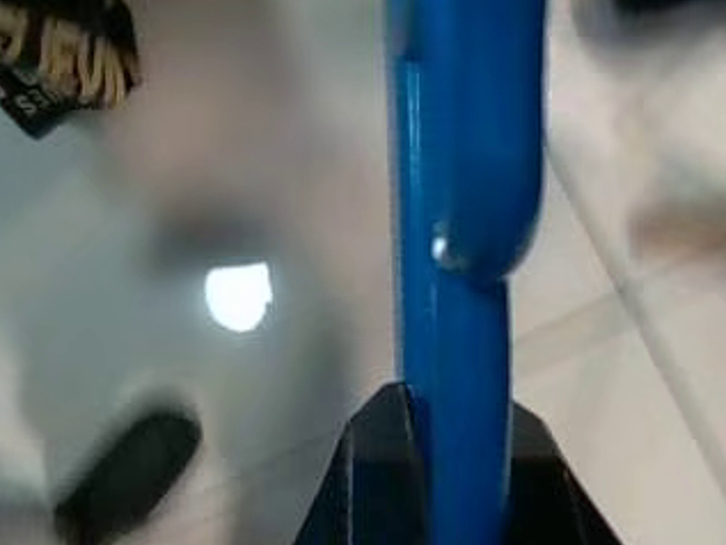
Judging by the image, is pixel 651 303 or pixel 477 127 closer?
pixel 477 127

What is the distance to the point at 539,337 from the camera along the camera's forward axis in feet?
2.294

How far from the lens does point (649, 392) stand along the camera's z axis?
0.685 m

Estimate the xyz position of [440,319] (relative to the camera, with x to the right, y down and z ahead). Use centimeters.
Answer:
(0.6, 0.3, 6.9)

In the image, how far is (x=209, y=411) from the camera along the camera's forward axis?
72.1 centimetres

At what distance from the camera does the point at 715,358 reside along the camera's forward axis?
2.239 ft

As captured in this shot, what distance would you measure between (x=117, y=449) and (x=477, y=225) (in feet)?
2.115

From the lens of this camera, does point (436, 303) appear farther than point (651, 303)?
No

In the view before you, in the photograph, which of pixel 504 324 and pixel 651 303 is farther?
pixel 651 303

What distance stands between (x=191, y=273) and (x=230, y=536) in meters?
0.202

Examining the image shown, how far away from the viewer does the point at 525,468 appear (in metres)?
0.081

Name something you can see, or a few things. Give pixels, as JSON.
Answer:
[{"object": "blue plastic hanger", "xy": [461, 49]}]

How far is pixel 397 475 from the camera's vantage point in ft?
0.267

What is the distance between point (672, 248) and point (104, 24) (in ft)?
1.480

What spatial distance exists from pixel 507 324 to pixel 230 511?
2.184ft

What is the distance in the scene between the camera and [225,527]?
27.48 inches

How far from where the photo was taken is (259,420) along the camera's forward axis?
717mm

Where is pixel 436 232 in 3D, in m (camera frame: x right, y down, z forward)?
(0.005, -0.003, 0.065)
